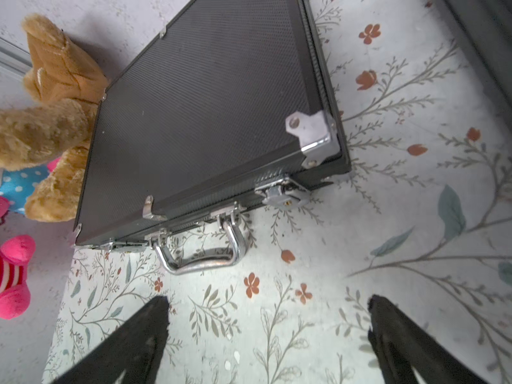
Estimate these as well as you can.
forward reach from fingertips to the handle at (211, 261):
8.2 cm
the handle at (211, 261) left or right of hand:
left
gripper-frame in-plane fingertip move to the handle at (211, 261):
5.3 cm to the left, then 5.4 cm down
